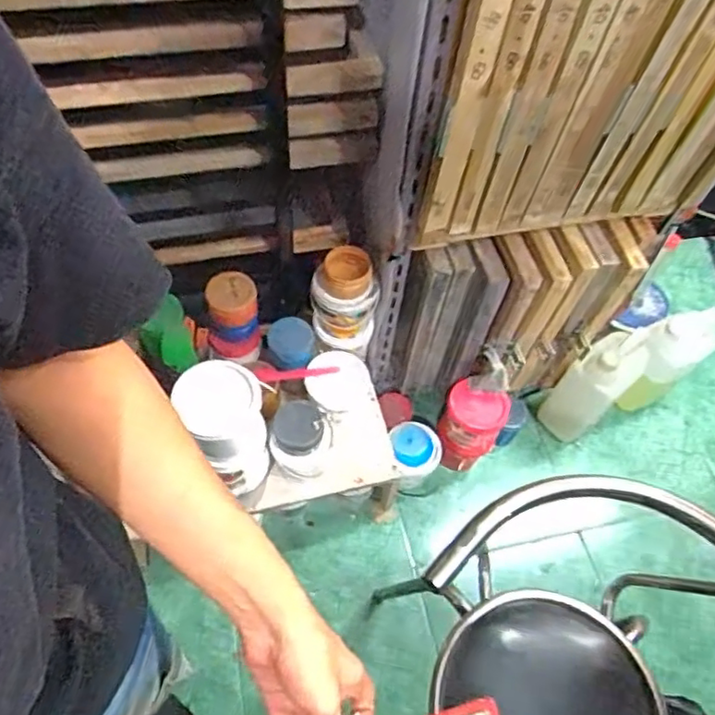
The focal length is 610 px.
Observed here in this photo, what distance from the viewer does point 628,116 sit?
2.902ft

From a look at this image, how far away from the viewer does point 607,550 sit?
4.757 ft

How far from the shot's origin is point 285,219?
3.843 feet

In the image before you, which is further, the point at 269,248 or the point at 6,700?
the point at 269,248

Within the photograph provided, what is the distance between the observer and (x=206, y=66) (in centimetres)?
88.9

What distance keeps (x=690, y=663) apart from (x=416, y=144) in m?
1.248

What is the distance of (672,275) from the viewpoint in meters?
1.895

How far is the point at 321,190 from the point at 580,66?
20.86 inches

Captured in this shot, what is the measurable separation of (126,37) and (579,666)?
1110mm

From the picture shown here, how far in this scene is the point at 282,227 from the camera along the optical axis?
3.879 feet

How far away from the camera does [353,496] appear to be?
1.317m

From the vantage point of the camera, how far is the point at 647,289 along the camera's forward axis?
5.224 ft

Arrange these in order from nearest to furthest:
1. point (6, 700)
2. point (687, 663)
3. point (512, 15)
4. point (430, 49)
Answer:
point (6, 700) < point (512, 15) < point (430, 49) < point (687, 663)

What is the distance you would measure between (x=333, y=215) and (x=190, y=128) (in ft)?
1.112

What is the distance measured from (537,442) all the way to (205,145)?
42.22 inches

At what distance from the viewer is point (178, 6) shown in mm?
809

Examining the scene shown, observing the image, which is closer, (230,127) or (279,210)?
(230,127)

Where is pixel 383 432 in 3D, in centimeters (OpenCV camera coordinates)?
(5.7, 16.2, 131.6)

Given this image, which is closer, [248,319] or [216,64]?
[216,64]

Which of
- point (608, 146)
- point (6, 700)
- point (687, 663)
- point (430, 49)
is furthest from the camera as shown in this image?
point (687, 663)

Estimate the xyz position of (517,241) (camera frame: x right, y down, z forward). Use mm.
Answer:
(301, -217, 1145)

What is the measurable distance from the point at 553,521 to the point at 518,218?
0.813 m

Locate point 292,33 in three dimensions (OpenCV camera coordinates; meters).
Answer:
(-0.095, -0.472, 0.889)
